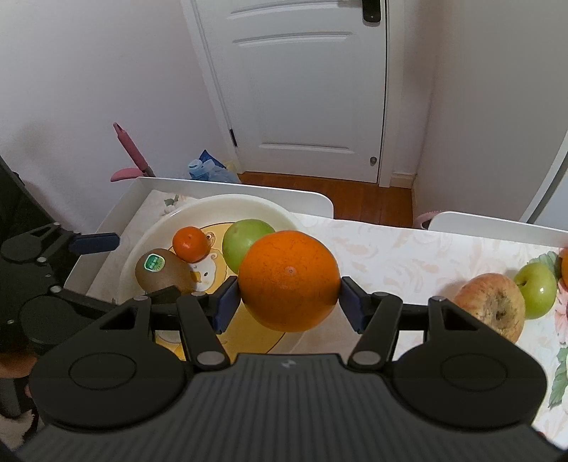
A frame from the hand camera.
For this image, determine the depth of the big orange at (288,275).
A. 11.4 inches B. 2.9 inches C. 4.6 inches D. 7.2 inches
C
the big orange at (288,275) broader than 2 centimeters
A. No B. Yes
B
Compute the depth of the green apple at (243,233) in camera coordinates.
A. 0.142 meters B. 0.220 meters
B
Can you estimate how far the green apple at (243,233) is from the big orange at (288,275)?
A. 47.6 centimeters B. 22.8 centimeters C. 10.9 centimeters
C
